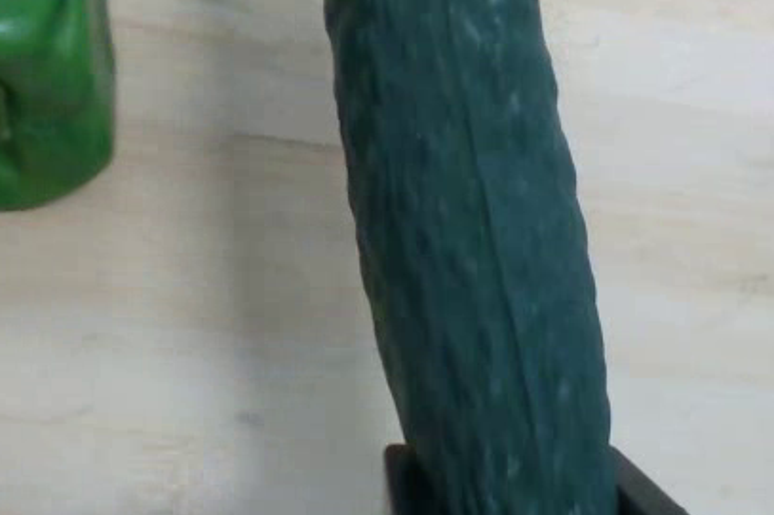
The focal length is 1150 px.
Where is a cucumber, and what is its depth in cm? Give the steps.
Pixel: (478, 303)
Endpoints: (374, 320), (594, 284)
Size in the image = √((594 − 374)² + (320 − 284)²) = 223 px
Actual size ≈ 3.3 cm
Distance from the camera = focal length × actual size / size in the image = 1150 × 3.3 / 223 = 17.0 cm
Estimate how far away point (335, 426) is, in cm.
25.0
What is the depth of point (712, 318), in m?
0.273
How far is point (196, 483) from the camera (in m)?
0.240
